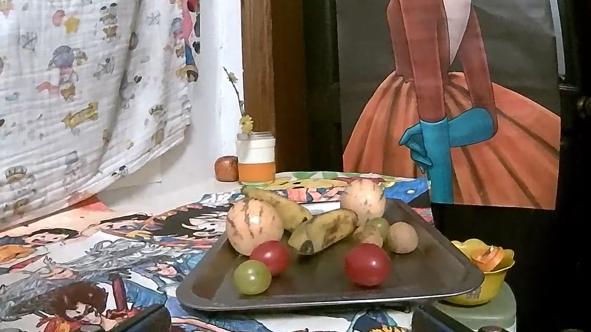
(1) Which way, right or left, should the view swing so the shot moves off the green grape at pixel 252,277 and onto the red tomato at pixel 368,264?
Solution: right
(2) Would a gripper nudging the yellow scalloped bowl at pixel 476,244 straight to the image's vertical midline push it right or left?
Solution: left
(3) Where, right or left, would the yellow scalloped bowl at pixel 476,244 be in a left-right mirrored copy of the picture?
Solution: left
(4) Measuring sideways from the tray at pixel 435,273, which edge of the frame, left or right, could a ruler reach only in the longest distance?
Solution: left
